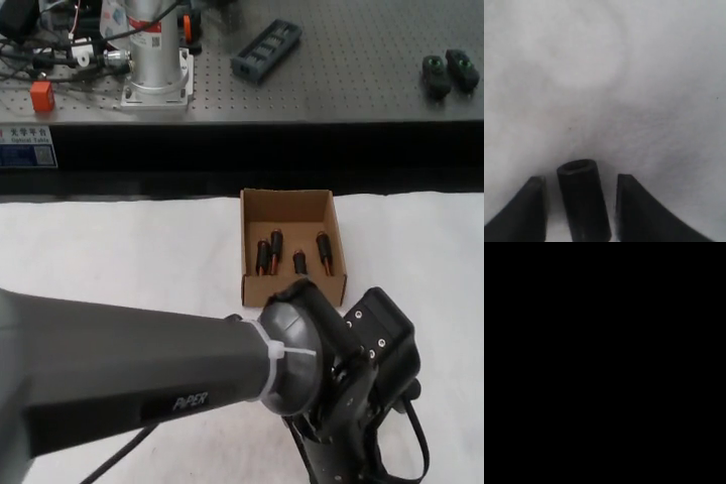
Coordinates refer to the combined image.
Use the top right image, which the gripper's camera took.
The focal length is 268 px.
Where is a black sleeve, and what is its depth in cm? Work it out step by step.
Pixel: (584, 209)
Opposite edges: (565, 209), (604, 200)
Span in the image = √((604 - 565)² + (209 - 200)²) = 40 px
True span ≈ 1.8 cm
Depth = focal length × true span / span in the image = 268 × 1.8 / 40 = 12.1 cm
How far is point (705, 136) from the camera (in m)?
0.141
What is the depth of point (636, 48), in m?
0.128
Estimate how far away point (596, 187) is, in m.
0.117
